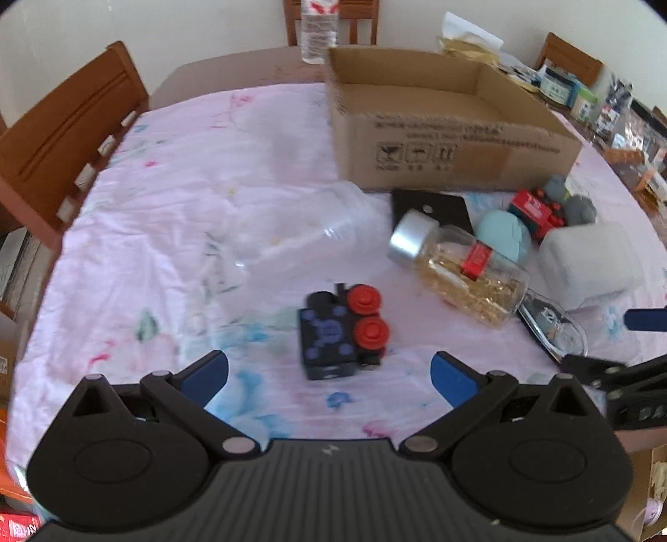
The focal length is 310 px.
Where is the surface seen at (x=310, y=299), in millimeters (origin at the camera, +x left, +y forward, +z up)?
(12, 180, -11)

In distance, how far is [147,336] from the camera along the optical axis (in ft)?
0.612

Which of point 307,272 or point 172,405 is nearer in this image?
point 172,405

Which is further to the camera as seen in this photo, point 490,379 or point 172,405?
point 490,379

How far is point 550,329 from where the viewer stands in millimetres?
181

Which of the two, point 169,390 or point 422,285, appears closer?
point 169,390

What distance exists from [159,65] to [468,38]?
1.237 m

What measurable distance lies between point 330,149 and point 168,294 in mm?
210

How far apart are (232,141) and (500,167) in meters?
0.276

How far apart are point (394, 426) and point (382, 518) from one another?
0.132m

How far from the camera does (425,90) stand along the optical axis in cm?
38.8

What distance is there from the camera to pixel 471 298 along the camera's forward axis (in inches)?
6.97

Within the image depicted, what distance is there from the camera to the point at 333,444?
0.198 feet

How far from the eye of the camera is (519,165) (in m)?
0.239

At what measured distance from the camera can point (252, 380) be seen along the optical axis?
0.173 m

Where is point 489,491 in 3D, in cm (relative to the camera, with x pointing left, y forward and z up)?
(-2.9, 4.2, -3.9)

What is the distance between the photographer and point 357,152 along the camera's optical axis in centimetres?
22.7
